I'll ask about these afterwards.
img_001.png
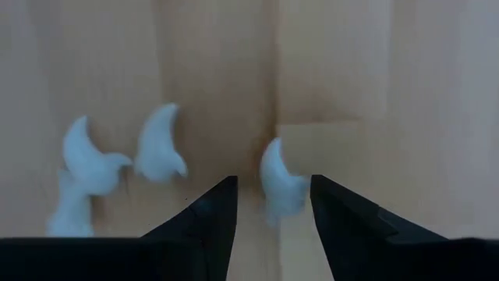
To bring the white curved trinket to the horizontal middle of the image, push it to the right.
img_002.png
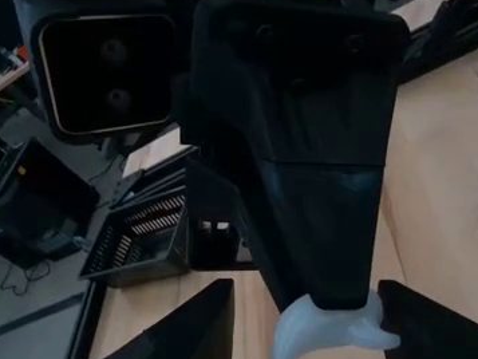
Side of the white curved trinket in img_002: right.
